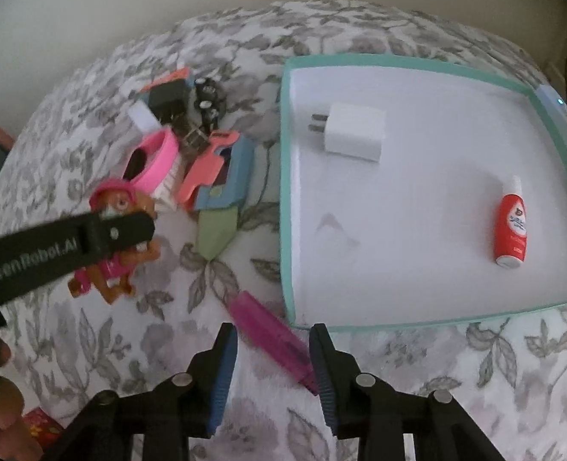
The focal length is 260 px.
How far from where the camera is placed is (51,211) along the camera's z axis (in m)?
0.26

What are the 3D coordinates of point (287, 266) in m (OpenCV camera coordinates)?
(0.002, 0.020, 0.149)

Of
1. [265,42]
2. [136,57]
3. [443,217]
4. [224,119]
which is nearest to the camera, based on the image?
[443,217]

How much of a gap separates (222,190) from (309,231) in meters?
0.07

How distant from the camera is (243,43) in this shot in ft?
0.95

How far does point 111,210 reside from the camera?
0.13 m

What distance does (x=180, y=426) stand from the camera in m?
0.05

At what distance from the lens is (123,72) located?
35.2cm

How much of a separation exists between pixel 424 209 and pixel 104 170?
32.4cm

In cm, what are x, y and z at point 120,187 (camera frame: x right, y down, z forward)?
(-9.8, -2.9, 13.7)

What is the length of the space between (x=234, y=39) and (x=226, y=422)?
0.44 meters

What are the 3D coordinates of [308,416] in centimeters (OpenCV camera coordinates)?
(1.8, 11.6, 13.5)

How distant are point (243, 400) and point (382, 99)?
0.886ft

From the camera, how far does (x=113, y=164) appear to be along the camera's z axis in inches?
9.90

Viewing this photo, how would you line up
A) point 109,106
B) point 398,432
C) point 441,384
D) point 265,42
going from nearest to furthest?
point 398,432 < point 441,384 < point 265,42 < point 109,106

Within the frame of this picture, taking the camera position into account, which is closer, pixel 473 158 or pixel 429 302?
pixel 429 302

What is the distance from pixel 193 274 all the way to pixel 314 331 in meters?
0.11

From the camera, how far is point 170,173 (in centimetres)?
19.4

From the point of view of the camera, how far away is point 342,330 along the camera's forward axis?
5.53 inches

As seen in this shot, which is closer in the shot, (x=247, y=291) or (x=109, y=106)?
(x=247, y=291)

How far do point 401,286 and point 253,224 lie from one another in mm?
111

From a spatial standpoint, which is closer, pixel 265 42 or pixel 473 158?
pixel 473 158

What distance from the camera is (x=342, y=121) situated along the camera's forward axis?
176 millimetres
